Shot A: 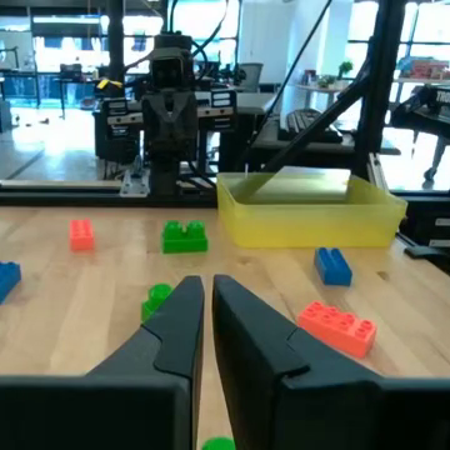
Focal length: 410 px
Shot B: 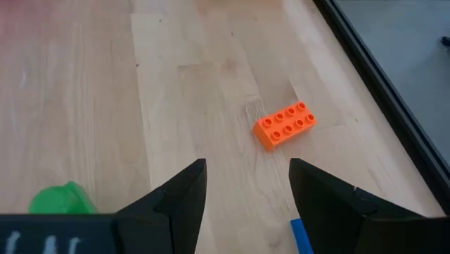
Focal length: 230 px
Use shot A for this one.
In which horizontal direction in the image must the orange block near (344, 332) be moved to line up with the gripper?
Left
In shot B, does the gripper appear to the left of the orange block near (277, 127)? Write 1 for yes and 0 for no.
1
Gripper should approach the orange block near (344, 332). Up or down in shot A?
Down
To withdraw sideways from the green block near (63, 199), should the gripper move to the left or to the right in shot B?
Right
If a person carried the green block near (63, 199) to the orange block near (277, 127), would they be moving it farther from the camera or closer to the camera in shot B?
Farther
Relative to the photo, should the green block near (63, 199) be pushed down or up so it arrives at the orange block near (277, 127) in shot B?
Up
